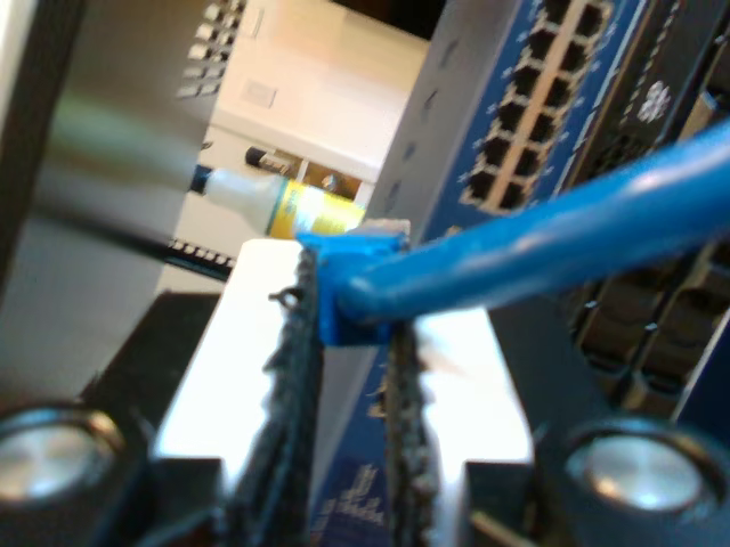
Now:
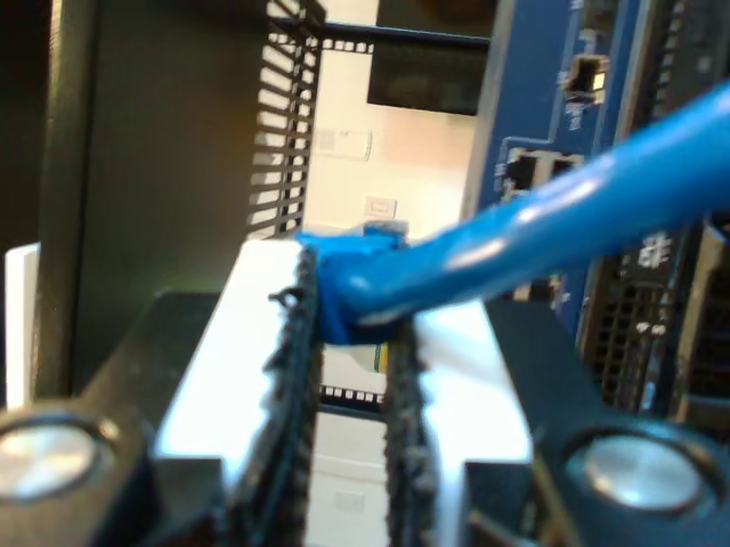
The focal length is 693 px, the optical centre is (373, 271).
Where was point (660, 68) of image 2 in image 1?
out of view
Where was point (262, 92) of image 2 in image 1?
out of view
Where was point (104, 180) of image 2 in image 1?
out of view
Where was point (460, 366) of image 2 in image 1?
moved
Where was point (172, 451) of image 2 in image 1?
on the gripper
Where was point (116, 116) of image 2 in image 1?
out of view
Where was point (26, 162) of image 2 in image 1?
out of view
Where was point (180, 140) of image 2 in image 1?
out of view
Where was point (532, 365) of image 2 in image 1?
on the gripper
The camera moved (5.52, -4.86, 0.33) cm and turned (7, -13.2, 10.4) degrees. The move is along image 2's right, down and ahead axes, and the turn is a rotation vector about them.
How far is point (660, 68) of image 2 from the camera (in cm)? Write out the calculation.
Same point in image 1: out of view, so can't triangulate
Estimated depth: about 22.5 cm
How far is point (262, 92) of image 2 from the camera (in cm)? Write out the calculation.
Same point in image 1: out of view, so can't triangulate
Estimated depth: about 46.7 cm
